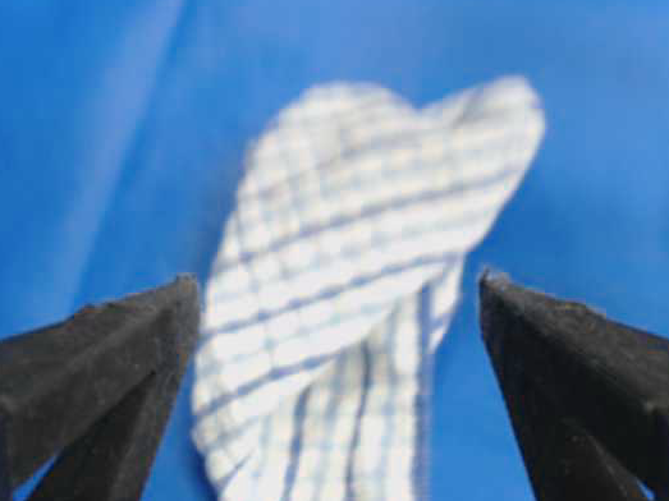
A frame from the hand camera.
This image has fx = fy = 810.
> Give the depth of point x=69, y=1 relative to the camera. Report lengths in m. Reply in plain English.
Point x=69, y=1 is at a depth of 0.449 m.
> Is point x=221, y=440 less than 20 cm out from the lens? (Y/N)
N
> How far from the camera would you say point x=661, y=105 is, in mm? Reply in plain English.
The depth of point x=661, y=105 is 401 mm.
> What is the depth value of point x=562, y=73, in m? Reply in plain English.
The z-distance from the camera to point x=562, y=73 is 0.413 m.
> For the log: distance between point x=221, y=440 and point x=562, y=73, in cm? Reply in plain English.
In the real scene, point x=221, y=440 and point x=562, y=73 are separated by 25.2 cm, point to point.
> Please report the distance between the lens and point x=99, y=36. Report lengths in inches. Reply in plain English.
The estimated depth of point x=99, y=36 from the camera is 17.0 in.
